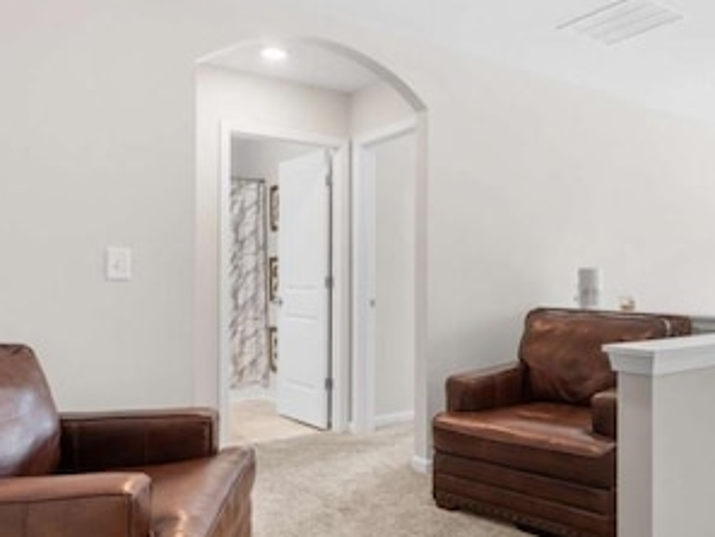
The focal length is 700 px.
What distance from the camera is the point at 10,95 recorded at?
110 inches

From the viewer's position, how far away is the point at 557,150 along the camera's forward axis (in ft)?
13.8

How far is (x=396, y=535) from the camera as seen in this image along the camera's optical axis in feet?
9.04

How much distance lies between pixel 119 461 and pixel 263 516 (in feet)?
2.89

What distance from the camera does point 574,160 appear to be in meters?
4.29

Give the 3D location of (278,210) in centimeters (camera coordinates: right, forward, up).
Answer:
(-59, 593, 46)

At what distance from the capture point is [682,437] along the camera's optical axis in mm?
1843

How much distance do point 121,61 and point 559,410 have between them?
233 centimetres

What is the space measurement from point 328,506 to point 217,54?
2.02m

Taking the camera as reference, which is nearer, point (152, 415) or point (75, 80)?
point (152, 415)

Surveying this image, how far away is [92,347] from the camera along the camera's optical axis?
2.92 m

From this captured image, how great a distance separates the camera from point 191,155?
122 inches

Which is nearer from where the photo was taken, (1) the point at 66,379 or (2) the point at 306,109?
(1) the point at 66,379

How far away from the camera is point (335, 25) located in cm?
345

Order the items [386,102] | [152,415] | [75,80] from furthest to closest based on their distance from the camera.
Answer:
1. [386,102]
2. [75,80]
3. [152,415]

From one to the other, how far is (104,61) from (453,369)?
2.13 metres

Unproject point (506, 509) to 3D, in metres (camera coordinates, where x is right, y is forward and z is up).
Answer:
(0.61, 2.73, -0.98)

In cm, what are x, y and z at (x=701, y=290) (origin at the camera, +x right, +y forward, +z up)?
(275, 516, -17)

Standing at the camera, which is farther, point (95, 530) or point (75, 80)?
point (75, 80)

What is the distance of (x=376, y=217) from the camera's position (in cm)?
491

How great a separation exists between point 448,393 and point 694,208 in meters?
3.10

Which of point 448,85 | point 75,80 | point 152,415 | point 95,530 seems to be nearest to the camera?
point 95,530

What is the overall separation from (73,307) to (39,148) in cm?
59
